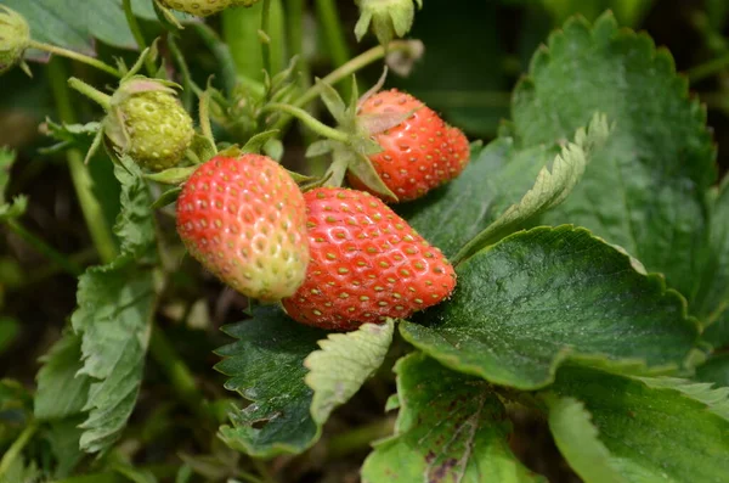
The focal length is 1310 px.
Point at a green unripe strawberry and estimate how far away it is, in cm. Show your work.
Position in the image: (148, 123)
Opposite edges: (122, 84), (176, 164)
Apparent size = √((176 - 122)² + (164 - 84)²) = 97 px
Actual size ≈ 1.7 cm
Depth = focal length × actual size / apparent size = 1310 × 1.7 / 97 = 23.0 cm
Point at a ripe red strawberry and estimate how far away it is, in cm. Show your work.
Position in the image: (365, 264)
Opposite edges: (311, 246), (451, 291)
Apparent size = √((451 - 311)² + (291 - 246)²) = 147 px
Actual size ≈ 2.7 cm
Depth = focal length × actual size / apparent size = 1310 × 2.7 / 147 = 24.1 cm
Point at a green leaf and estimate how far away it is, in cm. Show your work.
Position in the image: (553, 310)
Opposite edges: (402, 323), (684, 310)
Apparent size = √((684 - 402)² + (323 - 310)²) = 282 px
Actual size ≈ 5.1 cm
Depth = focal length × actual size / apparent size = 1310 × 5.1 / 282 = 23.7 cm
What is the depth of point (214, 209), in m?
0.226
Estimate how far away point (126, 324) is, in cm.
26.6
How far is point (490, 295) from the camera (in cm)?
24.5
